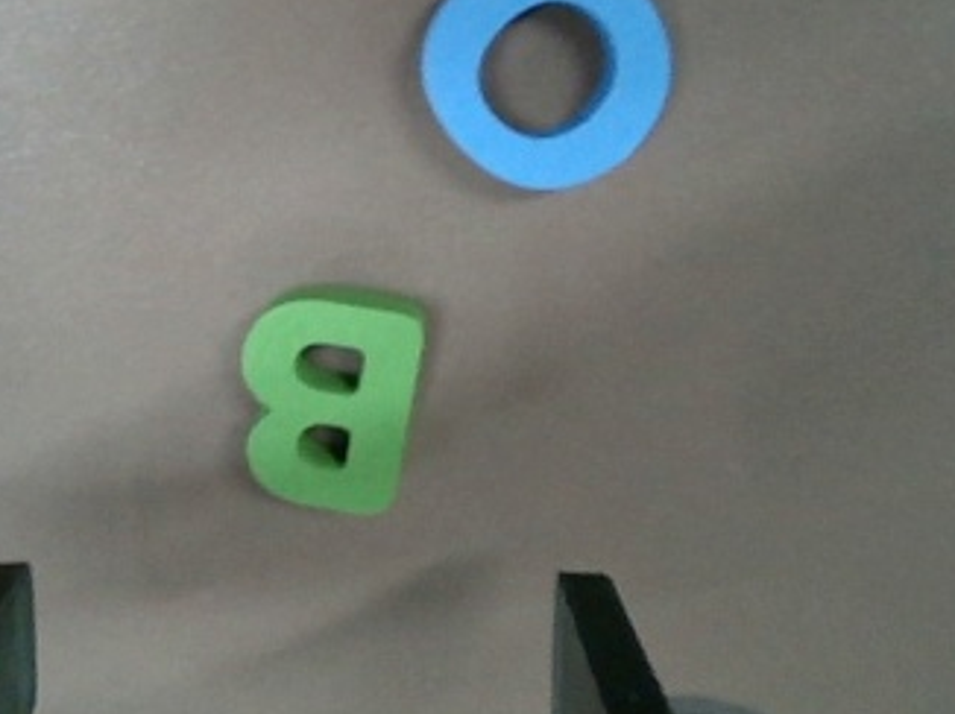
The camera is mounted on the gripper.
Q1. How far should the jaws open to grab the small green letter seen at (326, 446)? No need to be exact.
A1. 1 in

